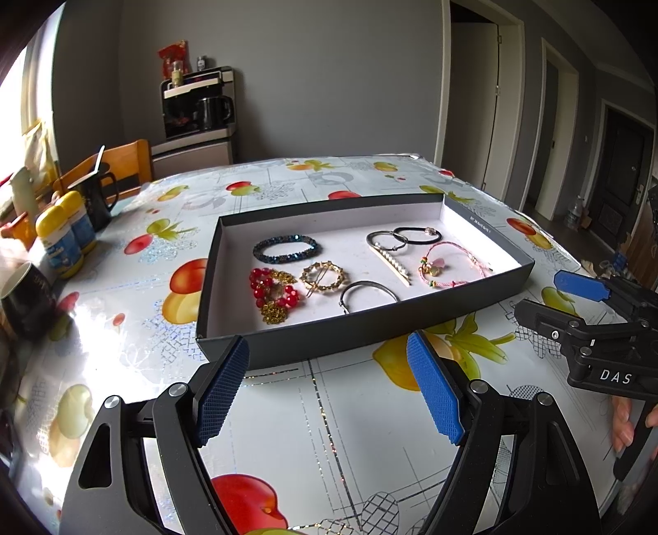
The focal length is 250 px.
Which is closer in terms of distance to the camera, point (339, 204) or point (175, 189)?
point (339, 204)

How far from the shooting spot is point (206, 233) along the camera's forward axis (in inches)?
12.30

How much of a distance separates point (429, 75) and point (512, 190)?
54.71 inches

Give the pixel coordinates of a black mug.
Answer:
(98,194)

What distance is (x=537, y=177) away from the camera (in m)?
2.134

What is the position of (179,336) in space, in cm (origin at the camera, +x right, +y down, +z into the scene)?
(-12.6, 5.4, 18.1)

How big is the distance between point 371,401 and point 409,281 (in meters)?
0.122

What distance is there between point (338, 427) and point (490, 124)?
2.595 m

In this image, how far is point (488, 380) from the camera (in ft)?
0.484

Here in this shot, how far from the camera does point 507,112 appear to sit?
146.9 cm

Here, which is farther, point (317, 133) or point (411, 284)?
point (317, 133)

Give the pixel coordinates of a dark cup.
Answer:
[24,294]

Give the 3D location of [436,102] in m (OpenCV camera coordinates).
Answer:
(0.702, -1.122, 1.291)

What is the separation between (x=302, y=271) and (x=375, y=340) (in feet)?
0.337

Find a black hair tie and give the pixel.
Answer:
(418, 234)

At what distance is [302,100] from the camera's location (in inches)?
45.67

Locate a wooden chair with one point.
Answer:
[119, 164]

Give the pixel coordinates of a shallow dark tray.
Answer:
(353, 337)

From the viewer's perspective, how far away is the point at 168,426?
0.049 metres

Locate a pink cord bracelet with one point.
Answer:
[448,268]

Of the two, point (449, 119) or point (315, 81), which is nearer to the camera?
point (315, 81)

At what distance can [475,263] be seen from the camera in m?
0.253

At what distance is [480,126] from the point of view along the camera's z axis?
1.721 meters
